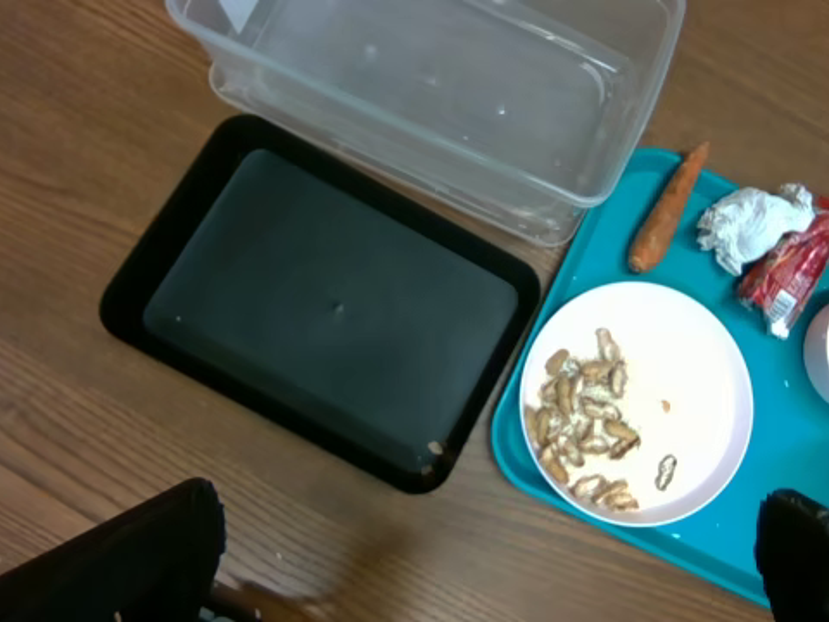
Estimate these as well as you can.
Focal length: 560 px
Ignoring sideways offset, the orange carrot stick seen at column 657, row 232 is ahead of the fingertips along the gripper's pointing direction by 35.9 cm.
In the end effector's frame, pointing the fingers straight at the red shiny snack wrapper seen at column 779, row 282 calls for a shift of 23.4 cm right and 10.5 cm down.
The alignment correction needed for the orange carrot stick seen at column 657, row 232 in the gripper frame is 13.2 cm right and 6.7 cm down.
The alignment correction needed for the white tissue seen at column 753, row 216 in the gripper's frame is 20.9 cm right and 5.5 cm down.
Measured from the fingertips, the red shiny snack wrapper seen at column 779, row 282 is 43.2 cm away.
